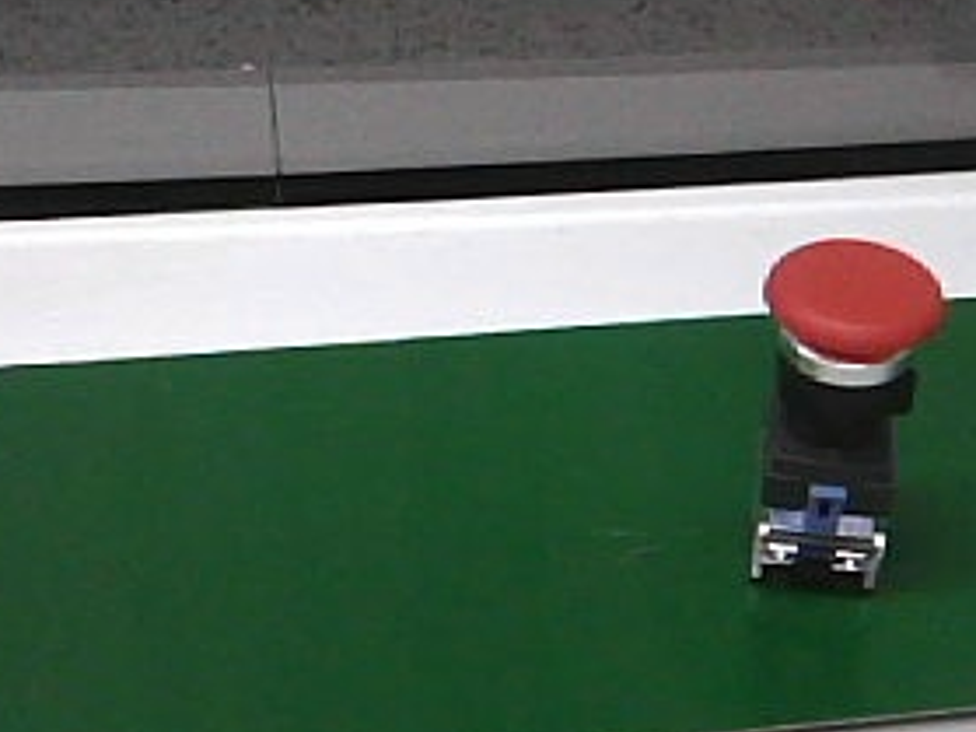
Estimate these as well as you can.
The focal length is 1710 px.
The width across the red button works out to 0.04 metres.
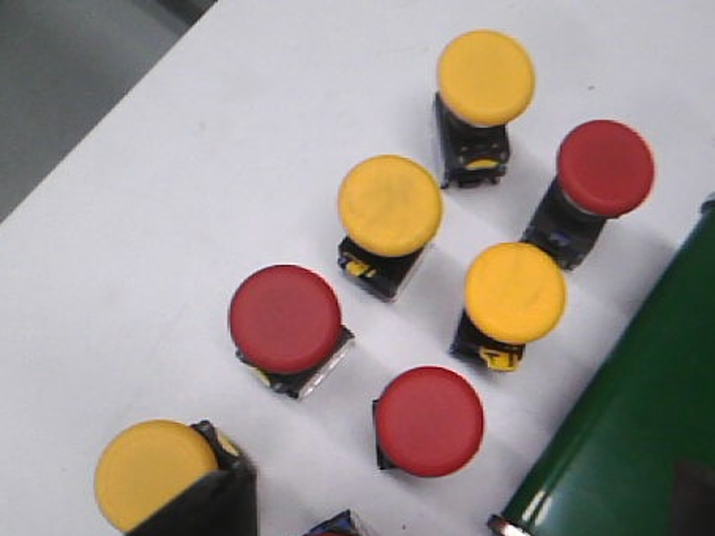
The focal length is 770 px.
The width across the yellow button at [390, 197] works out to 0.04 metres.
